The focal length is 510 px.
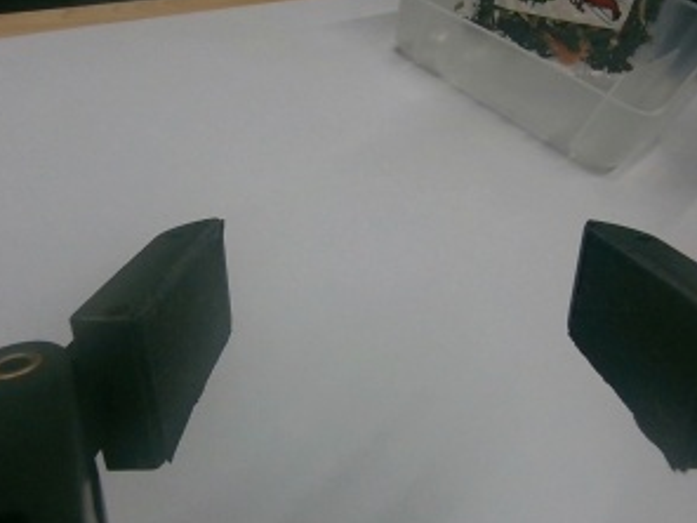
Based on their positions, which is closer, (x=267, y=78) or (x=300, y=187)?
(x=300, y=187)

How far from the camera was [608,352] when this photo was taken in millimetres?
91

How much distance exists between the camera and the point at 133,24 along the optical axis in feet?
1.258

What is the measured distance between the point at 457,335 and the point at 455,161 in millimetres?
147

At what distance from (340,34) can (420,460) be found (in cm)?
37.9

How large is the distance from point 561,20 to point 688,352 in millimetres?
382

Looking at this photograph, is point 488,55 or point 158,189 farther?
point 488,55

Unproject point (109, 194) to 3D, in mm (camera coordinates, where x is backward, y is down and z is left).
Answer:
(-252, -32, 116)

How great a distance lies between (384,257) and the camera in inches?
10.15

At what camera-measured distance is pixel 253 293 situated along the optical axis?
0.226m

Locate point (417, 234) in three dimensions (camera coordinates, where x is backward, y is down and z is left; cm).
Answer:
(-27.5, -1.5, -3.8)

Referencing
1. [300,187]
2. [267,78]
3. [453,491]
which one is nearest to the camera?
[453,491]

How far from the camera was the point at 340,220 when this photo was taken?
0.272 metres

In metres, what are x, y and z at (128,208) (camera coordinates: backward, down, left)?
(-0.248, -0.025, 0.105)

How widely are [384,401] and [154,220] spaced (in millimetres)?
138

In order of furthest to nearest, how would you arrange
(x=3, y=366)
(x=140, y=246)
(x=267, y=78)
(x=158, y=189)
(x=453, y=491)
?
(x=267, y=78), (x=158, y=189), (x=140, y=246), (x=453, y=491), (x=3, y=366)

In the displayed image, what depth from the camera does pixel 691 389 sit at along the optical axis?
0.241ft

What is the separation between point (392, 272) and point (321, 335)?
5.5 centimetres

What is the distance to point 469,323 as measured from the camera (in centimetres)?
23.6

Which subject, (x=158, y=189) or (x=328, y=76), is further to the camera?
(x=328, y=76)

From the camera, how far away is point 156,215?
248mm

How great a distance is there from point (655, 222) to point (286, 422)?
283mm

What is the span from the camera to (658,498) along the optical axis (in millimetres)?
190
